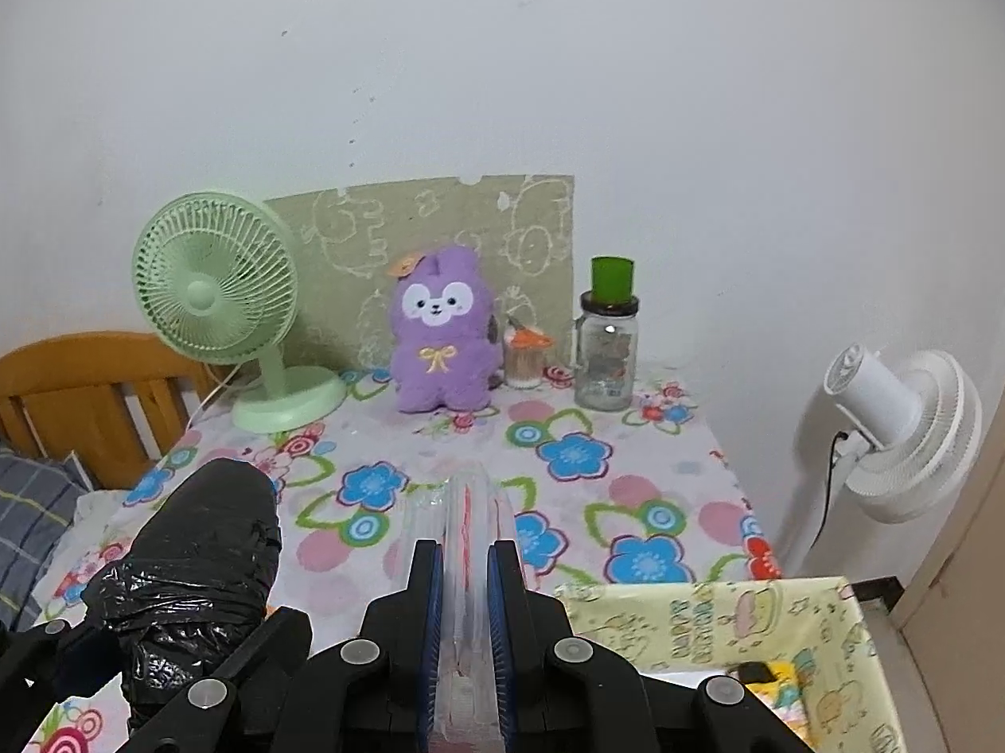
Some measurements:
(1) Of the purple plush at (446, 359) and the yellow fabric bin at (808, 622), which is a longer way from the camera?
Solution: the purple plush
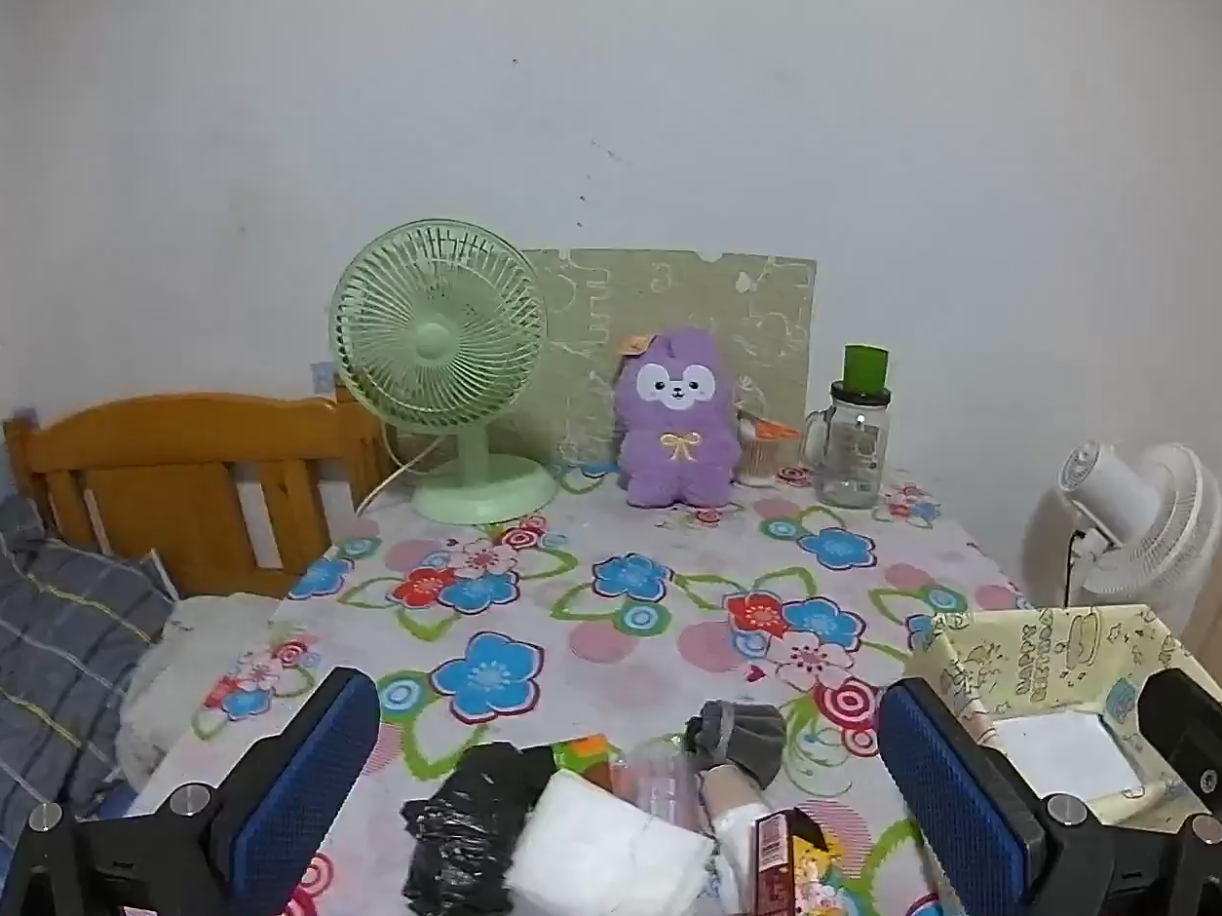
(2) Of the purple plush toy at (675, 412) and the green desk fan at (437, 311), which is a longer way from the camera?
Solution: the purple plush toy
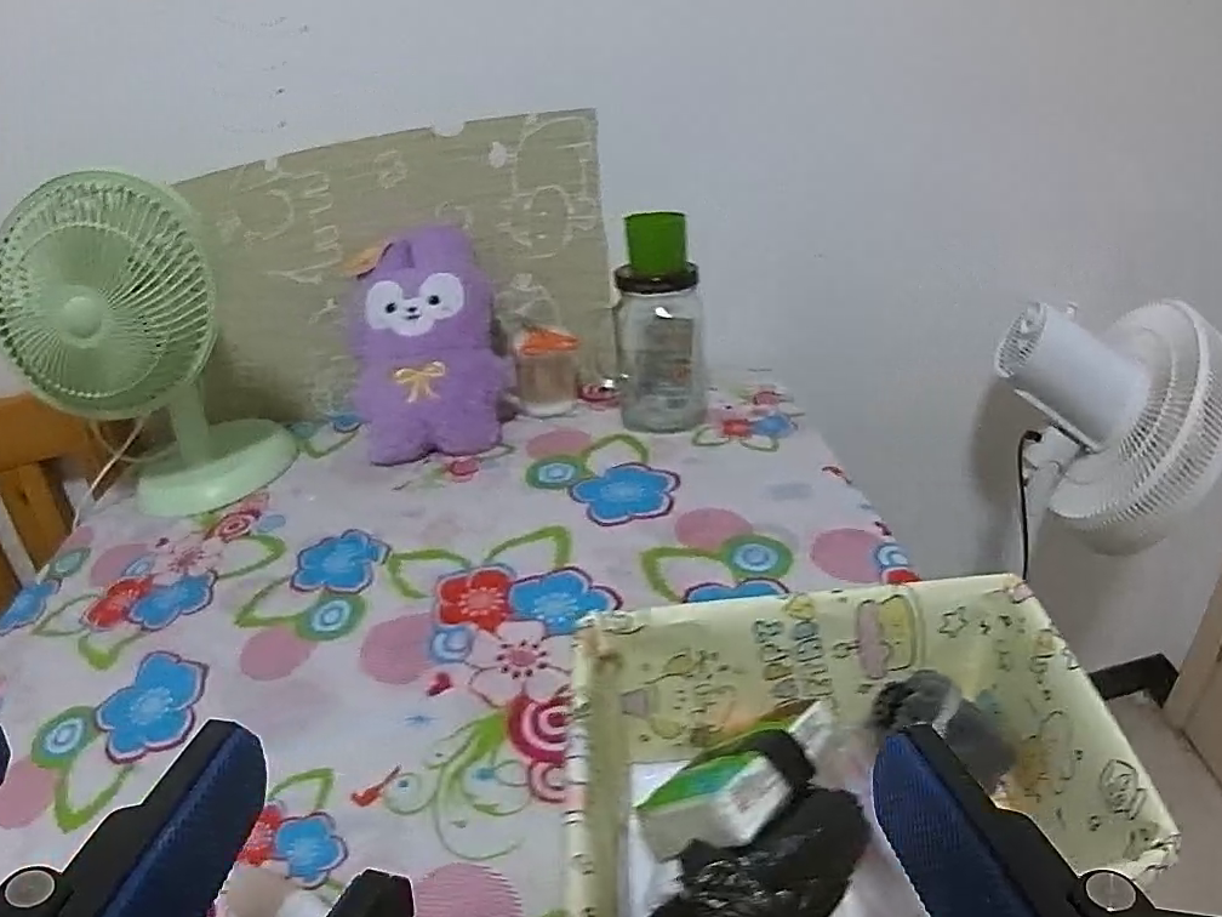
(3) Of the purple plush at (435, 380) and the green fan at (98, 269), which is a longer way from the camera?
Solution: the purple plush
